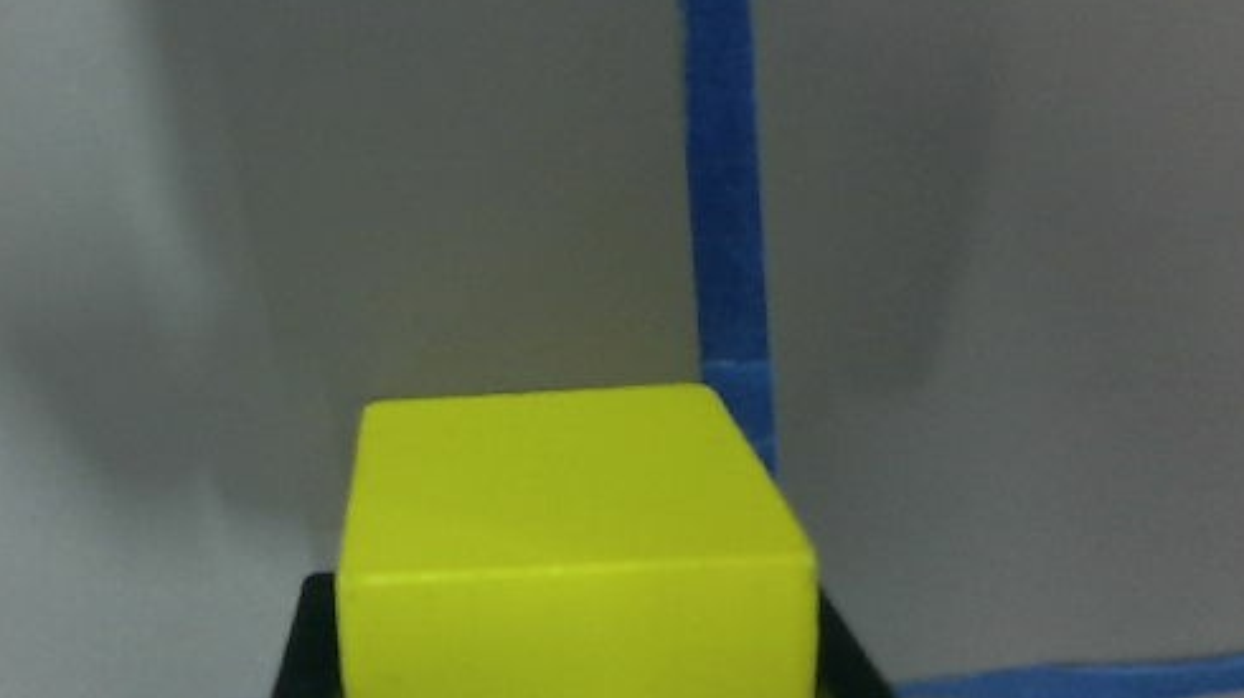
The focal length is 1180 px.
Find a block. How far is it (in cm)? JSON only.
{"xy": [577, 572], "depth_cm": 12.2}
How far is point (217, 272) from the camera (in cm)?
16.3
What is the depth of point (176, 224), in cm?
16.1
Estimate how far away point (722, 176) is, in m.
0.163
